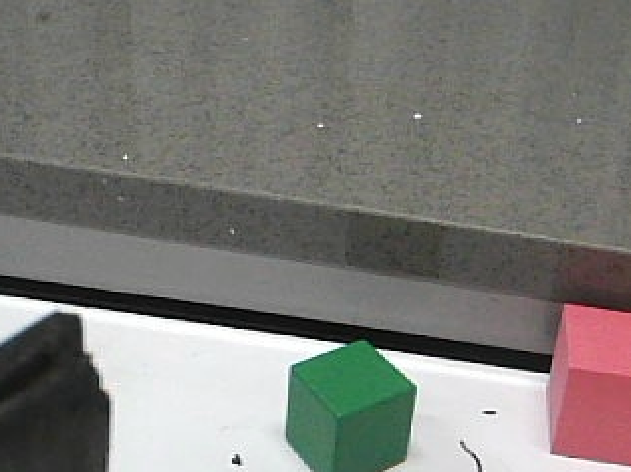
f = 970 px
In this image, the depth of point (298, 56) is roughly 779 millimetres.
In this image, the depth of point (209, 385) is roughly 571 millimetres.
In this image, the depth of point (48, 236) is roughly 619 millimetres.
In this image, the depth of point (58, 272) is roughly 632 millimetres.
In this image, the depth of point (179, 332) is roughly 612 millimetres.
In this image, the depth of point (530, 425) is roughly 553 millimetres.
A straight line from point (58, 272) to point (209, 385) would be 131 millimetres long.
